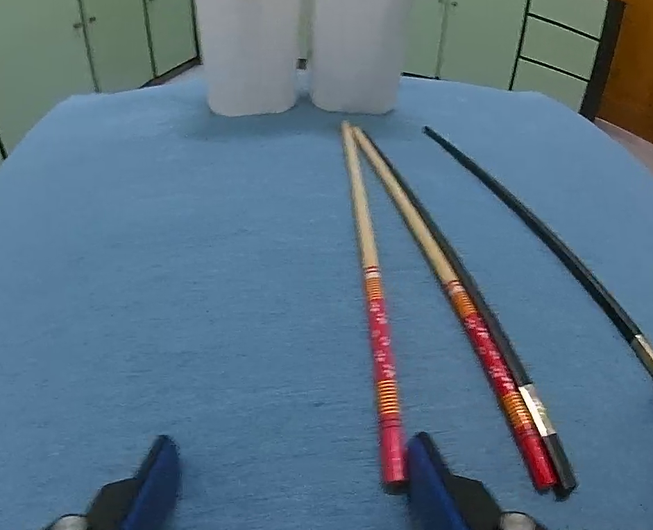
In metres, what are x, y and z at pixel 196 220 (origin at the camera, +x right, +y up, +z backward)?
(-0.062, 0.022, -0.197)

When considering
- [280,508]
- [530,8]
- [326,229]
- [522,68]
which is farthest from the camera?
[522,68]

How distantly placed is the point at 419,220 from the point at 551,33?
6.567 feet

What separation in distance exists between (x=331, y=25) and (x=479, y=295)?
202mm

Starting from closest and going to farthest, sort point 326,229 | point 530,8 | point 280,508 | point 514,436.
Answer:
point 280,508 → point 514,436 → point 326,229 → point 530,8

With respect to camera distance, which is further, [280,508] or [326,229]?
[326,229]

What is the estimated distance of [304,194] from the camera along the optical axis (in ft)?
0.713

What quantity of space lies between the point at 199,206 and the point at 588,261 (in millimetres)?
206

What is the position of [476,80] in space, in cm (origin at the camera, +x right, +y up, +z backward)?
(73.2, 91.6, -184.8)

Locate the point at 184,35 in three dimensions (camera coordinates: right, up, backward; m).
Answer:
(-0.710, 1.254, -1.944)

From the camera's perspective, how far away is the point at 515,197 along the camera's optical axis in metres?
0.237

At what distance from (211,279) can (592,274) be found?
0.182 meters

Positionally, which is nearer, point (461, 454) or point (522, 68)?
point (461, 454)

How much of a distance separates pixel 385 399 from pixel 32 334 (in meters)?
0.139

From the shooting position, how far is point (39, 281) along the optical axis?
0.163 meters

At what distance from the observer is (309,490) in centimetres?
10.8

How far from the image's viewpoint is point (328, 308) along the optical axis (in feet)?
0.526

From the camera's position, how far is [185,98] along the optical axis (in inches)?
12.86

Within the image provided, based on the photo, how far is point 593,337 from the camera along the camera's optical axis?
160 millimetres

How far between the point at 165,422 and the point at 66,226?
0.134 metres

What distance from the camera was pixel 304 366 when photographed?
0.460 ft

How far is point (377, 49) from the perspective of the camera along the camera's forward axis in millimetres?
266

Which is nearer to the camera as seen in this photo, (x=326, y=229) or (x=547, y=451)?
(x=547, y=451)
